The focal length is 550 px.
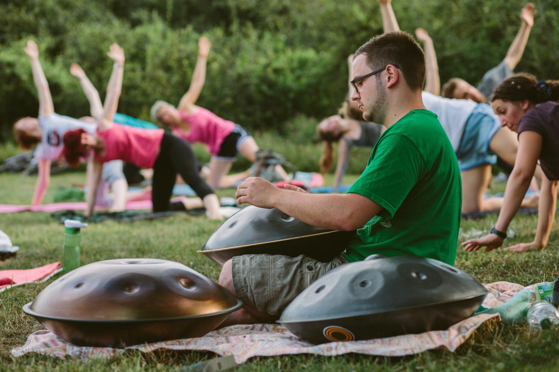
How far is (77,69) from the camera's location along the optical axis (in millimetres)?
8844

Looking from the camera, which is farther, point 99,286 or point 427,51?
point 427,51

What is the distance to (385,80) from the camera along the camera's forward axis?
256 cm

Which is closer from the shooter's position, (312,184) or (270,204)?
(270,204)

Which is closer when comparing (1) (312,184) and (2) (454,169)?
(2) (454,169)

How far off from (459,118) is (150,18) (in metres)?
27.9

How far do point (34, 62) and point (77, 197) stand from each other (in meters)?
3.17

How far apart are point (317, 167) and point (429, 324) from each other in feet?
43.7

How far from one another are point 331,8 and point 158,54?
709 cm

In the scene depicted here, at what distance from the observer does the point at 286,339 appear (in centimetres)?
259

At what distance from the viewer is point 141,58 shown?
76.3ft

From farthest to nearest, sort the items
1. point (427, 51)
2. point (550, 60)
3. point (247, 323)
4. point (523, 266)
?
point (550, 60), point (427, 51), point (523, 266), point (247, 323)

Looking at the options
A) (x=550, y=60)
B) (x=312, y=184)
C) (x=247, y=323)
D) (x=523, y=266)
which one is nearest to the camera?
(x=247, y=323)

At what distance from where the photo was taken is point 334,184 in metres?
9.88

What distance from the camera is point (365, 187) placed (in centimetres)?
237

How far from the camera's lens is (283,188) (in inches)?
108

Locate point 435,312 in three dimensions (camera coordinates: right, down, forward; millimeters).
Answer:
(647, 524, 2287)

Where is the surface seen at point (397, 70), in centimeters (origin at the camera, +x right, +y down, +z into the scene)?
(54, -53, 254)

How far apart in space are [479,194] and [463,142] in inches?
27.7

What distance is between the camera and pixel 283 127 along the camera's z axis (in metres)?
20.4

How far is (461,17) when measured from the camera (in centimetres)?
1975

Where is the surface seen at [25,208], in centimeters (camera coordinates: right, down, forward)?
(-421, 38, 916)

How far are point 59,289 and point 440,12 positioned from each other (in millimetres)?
20457
